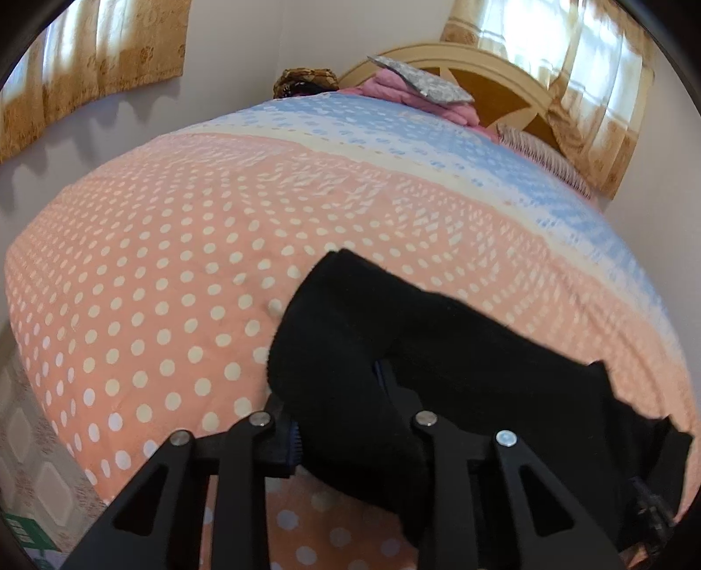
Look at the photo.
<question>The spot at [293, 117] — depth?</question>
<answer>about 48.2 centimetres</answer>
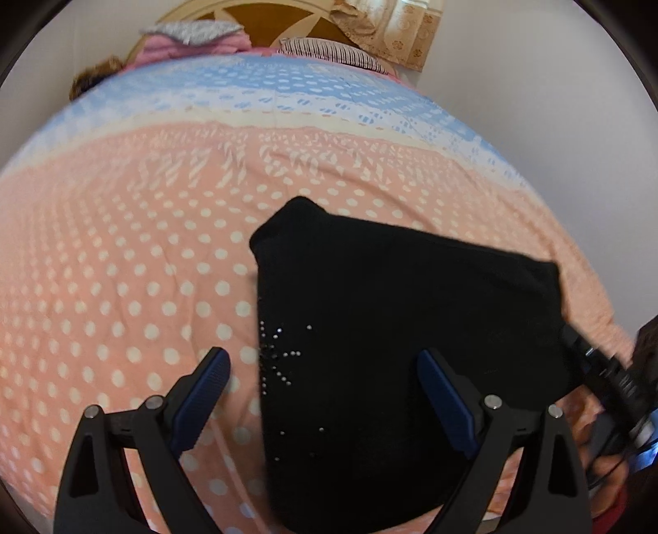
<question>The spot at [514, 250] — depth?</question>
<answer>about 22.6 centimetres</answer>
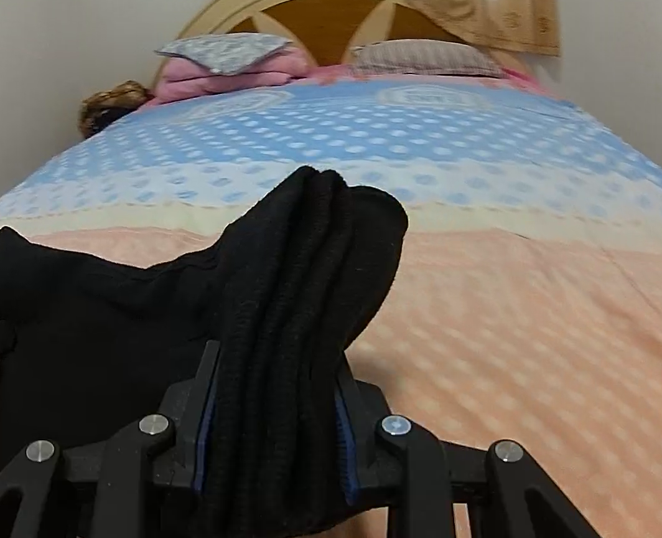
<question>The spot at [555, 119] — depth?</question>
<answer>about 74.8 centimetres</answer>
